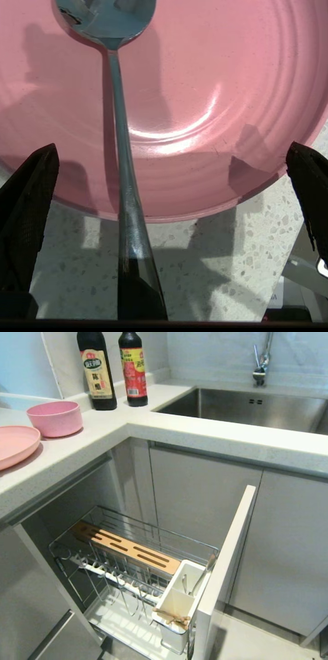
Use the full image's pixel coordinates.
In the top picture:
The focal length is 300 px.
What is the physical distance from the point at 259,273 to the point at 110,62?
0.137 metres

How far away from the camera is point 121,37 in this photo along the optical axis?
151 mm

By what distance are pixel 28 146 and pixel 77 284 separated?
0.072 meters

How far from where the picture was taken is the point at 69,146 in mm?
145

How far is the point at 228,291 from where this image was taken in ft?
0.521

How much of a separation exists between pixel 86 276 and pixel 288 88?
5.70 inches

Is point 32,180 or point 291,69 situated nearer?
point 32,180

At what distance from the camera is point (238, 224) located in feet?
0.536

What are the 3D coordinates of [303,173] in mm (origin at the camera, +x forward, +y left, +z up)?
(101, -46, -3)

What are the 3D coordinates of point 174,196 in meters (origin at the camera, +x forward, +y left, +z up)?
(0.145, -0.005, -0.016)

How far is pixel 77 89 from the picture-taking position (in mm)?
150

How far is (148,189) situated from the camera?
0.476 feet

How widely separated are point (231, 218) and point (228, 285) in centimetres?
3.6

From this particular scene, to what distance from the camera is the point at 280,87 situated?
0.164 metres

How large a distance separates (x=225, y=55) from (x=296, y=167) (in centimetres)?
8.5

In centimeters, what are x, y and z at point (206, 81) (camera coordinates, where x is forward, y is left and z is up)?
(16.2, -2.3, 4.5)

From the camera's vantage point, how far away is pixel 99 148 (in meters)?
0.149

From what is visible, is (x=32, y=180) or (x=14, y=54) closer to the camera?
(x=32, y=180)

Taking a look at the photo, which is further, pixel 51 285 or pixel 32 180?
pixel 51 285

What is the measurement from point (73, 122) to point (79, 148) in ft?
0.047

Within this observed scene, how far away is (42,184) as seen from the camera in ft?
0.298
